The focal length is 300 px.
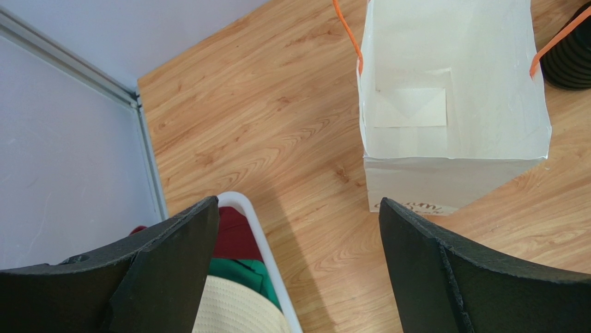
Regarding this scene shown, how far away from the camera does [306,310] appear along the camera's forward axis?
449mm

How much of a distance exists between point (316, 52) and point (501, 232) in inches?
16.76

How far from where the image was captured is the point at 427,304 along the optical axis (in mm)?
92

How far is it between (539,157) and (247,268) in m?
0.312

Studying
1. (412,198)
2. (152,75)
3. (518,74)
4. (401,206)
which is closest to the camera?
(401,206)

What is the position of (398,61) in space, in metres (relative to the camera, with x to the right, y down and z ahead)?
(0.144, -0.156, 0.434)

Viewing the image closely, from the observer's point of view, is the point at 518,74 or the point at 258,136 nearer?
the point at 518,74

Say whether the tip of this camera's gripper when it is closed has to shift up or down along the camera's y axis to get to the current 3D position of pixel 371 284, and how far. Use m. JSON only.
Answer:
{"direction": "down", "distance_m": 0.148}

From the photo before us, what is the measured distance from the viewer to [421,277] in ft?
0.319

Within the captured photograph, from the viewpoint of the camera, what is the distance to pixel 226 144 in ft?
1.866

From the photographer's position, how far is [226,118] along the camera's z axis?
1.922ft

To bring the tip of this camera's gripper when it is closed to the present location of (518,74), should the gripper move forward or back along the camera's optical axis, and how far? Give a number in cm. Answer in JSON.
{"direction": "forward", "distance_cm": 7.7}

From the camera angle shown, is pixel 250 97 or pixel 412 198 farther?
pixel 250 97

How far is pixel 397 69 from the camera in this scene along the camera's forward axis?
1.488ft

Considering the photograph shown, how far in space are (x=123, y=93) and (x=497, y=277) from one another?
791mm

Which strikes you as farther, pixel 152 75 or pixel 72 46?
pixel 152 75

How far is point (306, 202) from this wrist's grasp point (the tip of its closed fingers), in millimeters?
348

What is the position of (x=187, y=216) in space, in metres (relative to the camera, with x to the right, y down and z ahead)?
(-0.042, 0.018, 0.113)

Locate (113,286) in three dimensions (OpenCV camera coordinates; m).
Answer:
(-0.041, 0.026, 0.065)

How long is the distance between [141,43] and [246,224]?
472mm

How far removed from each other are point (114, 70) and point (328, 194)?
0.539m

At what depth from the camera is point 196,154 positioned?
0.582 metres

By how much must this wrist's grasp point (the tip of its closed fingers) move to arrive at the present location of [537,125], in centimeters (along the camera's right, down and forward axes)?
(15.9, -4.8, 4.7)

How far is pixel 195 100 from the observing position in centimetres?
61.9

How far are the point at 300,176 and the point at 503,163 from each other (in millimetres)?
346

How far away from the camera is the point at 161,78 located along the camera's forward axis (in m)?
0.664

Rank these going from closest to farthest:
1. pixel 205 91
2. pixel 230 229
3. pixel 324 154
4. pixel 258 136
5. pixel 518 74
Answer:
pixel 518 74, pixel 230 229, pixel 324 154, pixel 258 136, pixel 205 91
